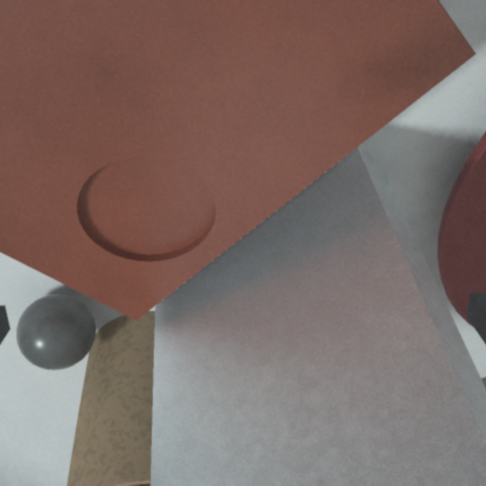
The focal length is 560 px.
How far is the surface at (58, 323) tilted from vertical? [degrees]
25 degrees.
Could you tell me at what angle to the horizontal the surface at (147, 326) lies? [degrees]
88 degrees.
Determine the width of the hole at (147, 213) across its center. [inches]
2.1 inches.
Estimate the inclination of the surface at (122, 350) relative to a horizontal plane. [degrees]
88 degrees.
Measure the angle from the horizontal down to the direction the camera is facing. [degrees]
47 degrees.
